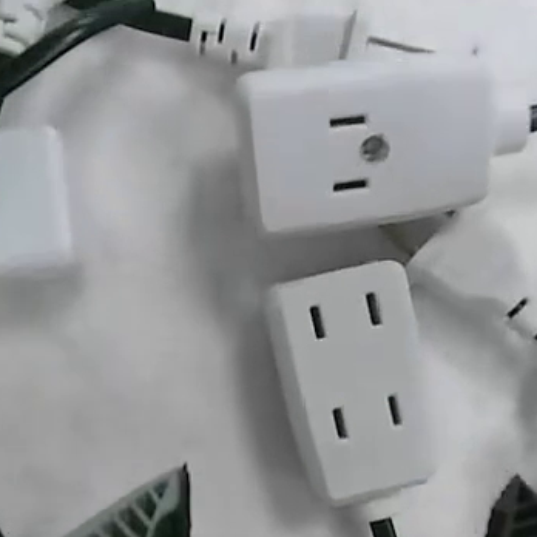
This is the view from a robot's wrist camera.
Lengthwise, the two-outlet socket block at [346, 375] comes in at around 4.5 centimeters.
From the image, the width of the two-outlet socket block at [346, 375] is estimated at 2.5 centimeters.
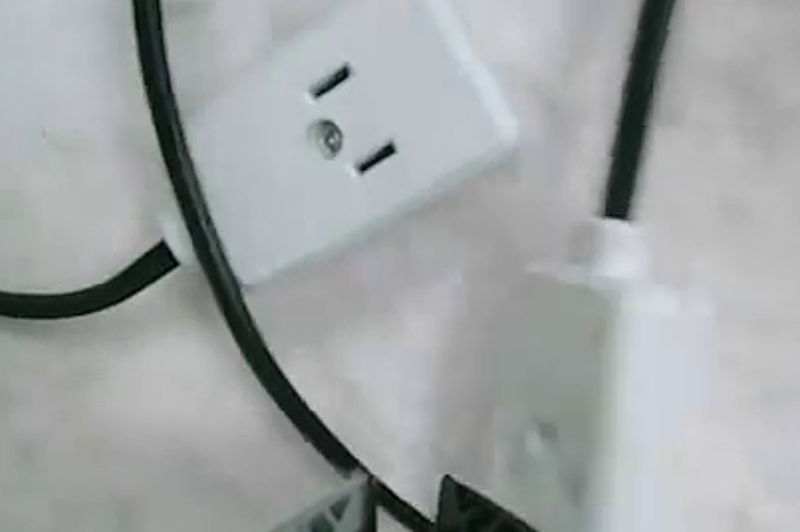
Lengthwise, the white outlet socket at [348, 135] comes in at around 4.1 centimeters.
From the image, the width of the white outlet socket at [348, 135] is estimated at 2.5 centimeters.
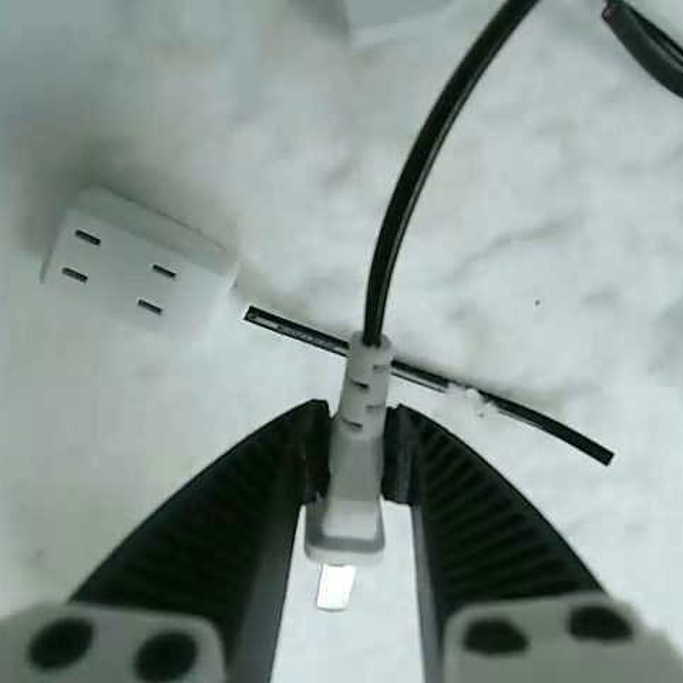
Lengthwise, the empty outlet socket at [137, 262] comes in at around 4.8 centimeters.
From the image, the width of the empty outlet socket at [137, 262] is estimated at 3.3 centimeters.
